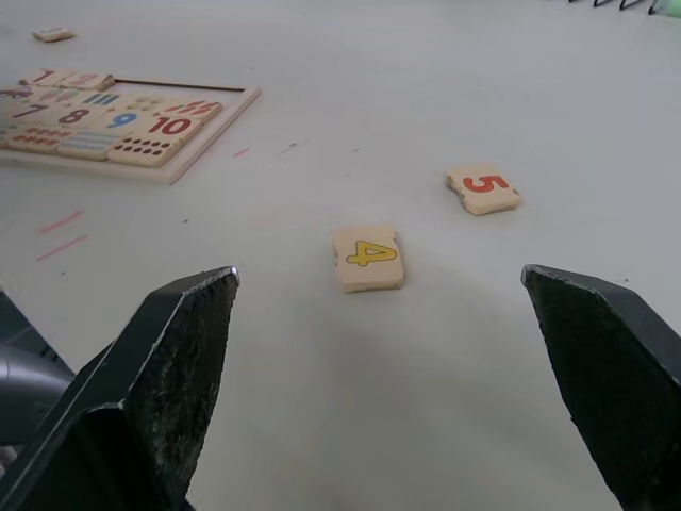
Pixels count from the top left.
Which way the puzzle board seen at (60, 121) moves to reach the tile, left or right in the image: right.
the puzzle board seen at (60, 121) is the destination; in depth from the camera, the tile goes farther
For the puzzle board seen at (60, 121) versus the tile in the camera frame, the vertical direction is up.
